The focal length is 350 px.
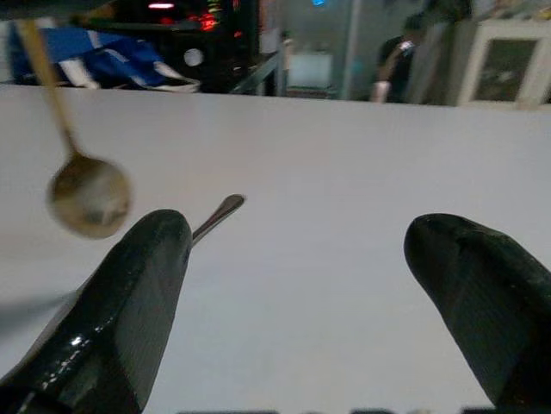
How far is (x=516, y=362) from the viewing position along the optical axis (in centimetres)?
6.6

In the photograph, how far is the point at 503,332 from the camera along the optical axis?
6.9 centimetres

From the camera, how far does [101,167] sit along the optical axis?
204mm

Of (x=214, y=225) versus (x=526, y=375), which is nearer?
(x=526, y=375)

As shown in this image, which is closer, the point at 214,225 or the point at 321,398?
the point at 321,398

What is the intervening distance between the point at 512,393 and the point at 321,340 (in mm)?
131

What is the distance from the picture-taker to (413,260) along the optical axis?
102 millimetres

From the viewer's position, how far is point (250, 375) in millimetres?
174

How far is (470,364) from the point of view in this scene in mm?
80

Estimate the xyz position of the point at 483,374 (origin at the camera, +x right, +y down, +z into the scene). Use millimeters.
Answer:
(45, 37, 75)

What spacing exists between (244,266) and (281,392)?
0.099 m

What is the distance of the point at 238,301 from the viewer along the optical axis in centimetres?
22.0

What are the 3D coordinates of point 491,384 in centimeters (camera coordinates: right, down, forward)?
(4.5, 3.8, 7.3)

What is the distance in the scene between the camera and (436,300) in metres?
0.093

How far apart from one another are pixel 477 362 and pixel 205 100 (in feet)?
2.515

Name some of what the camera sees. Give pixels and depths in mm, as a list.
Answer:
- gold metal spoon [87,191]: 199 mm

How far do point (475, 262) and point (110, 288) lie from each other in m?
0.076

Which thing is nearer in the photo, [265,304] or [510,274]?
[510,274]
